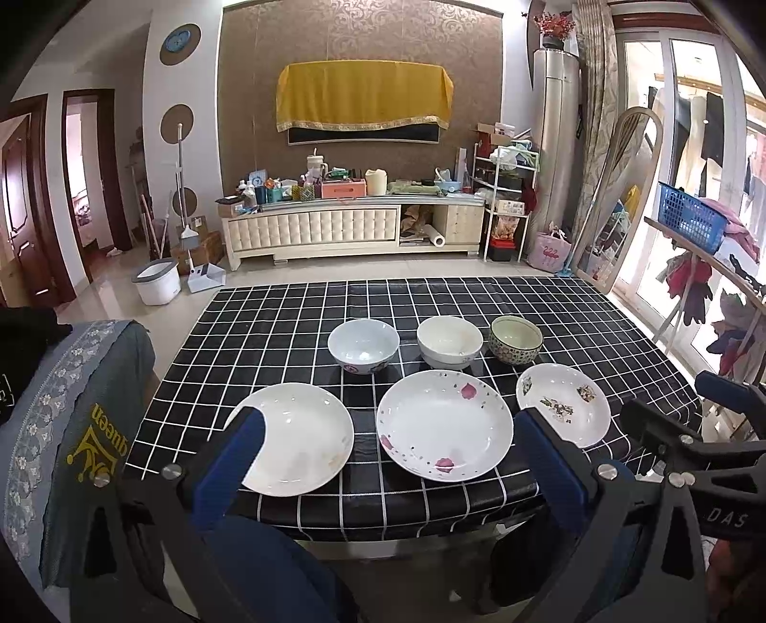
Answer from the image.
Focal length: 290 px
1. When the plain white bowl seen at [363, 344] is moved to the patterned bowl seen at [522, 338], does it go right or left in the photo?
right
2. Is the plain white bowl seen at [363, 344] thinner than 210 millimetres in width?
yes
